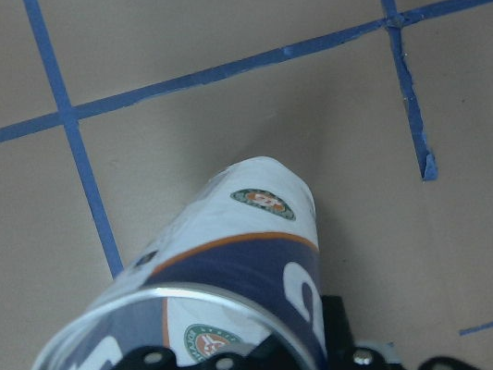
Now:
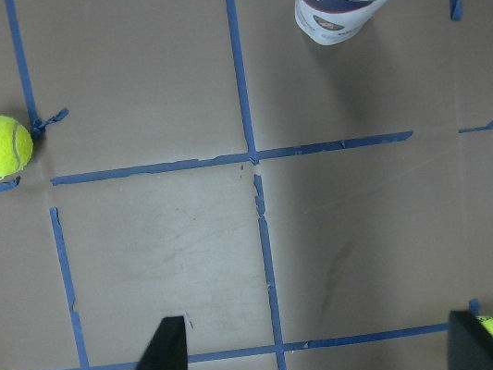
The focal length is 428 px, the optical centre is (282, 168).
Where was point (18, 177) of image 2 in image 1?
out of view
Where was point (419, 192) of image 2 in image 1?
out of view
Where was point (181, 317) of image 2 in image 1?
on the gripper
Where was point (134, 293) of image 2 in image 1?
out of view
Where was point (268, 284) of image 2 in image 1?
out of view
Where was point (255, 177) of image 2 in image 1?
out of view
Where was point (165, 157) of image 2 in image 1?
out of view
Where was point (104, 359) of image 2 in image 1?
out of view
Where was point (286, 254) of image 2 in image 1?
out of view
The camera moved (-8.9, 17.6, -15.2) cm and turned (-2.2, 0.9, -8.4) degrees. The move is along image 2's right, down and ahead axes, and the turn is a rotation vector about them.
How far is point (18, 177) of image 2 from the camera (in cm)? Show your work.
In image 1: out of view, so can't triangulate
Depth by eye ≈ 49.4 cm
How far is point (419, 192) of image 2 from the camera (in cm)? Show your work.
In image 1: out of view, so can't triangulate
Depth by eye ≈ 50.2 cm
